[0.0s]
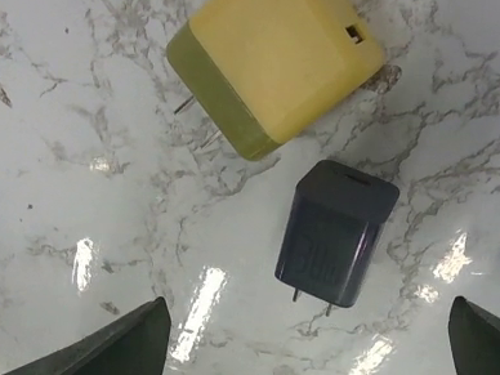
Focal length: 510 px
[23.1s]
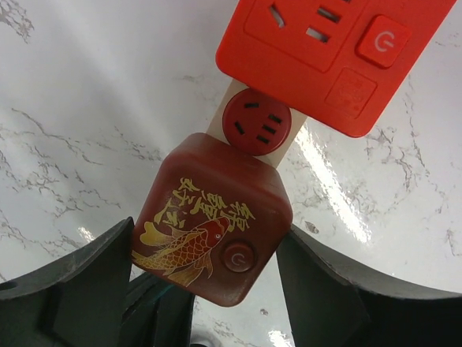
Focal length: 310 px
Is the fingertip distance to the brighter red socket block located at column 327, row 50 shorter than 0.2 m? yes
